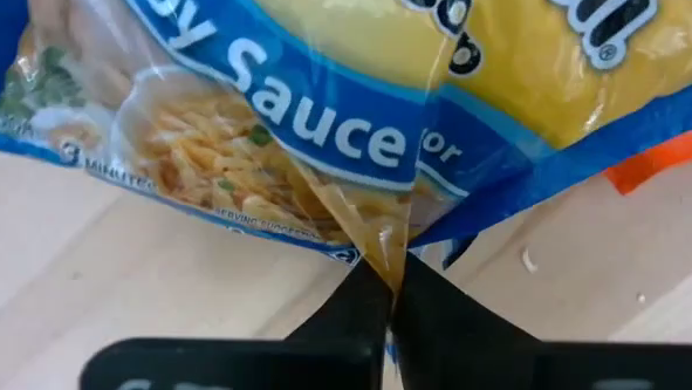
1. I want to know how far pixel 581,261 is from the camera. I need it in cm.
12.4 cm
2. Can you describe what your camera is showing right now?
My gripper is pinching the edge of a shiny printed food packet with a picture of noodles on it, above a pale surface with a few small crumbs.
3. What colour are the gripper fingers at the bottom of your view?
The gripper fingers are black.
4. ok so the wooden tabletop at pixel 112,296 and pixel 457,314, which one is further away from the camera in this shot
The wooden tabletop at pixel 112,296
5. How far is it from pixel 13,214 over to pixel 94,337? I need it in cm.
4.8 cm
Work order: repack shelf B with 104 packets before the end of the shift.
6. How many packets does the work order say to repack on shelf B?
104 packets
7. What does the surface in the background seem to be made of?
Light-coloured wood
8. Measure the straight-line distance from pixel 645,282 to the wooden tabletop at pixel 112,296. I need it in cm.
17.8 cm
